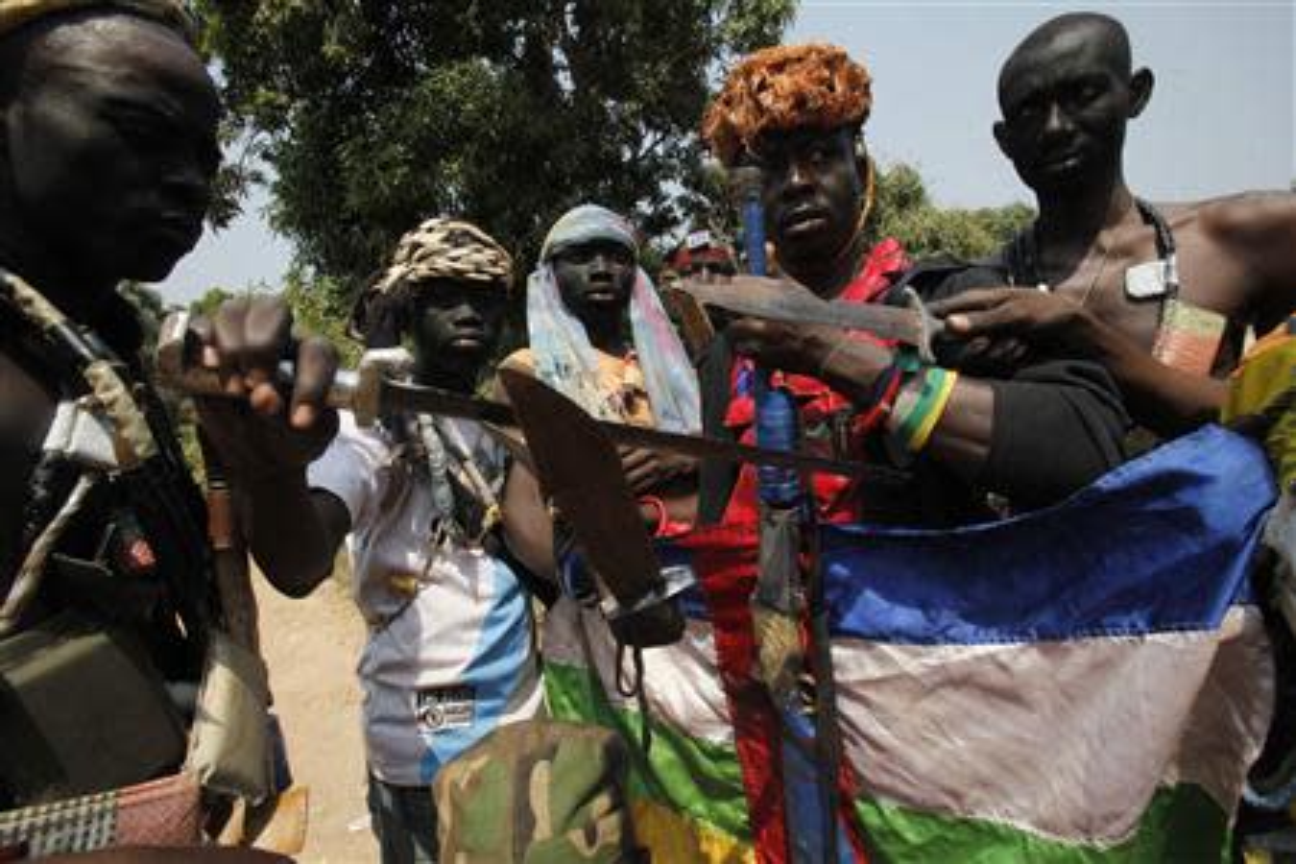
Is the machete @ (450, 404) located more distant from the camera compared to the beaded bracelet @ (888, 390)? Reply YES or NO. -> NO
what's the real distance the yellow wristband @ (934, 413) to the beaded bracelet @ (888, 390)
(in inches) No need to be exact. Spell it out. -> two inches
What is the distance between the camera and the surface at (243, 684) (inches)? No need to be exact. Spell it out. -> forty-two inches
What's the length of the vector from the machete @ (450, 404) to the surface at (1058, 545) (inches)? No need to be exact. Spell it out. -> twenty-five inches
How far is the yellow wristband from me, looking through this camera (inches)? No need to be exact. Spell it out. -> forty-six inches
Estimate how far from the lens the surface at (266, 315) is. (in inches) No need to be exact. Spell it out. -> thirty-eight inches
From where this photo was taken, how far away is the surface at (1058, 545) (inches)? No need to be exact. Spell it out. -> forty-nine inches
